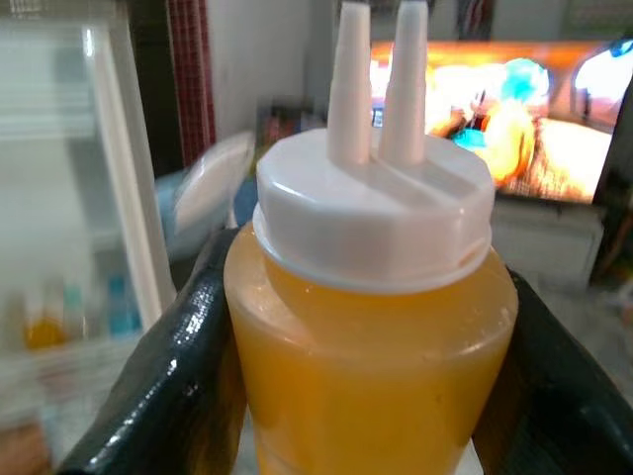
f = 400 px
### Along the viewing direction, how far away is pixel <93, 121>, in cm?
61.4 centimeters

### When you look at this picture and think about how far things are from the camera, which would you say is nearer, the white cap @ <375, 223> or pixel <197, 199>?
the white cap @ <375, 223>

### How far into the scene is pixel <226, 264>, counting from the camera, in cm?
6.9 centimeters

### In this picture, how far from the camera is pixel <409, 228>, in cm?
6.7 centimeters

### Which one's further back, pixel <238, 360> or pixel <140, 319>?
pixel <140, 319>

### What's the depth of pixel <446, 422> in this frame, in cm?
6.4 centimeters

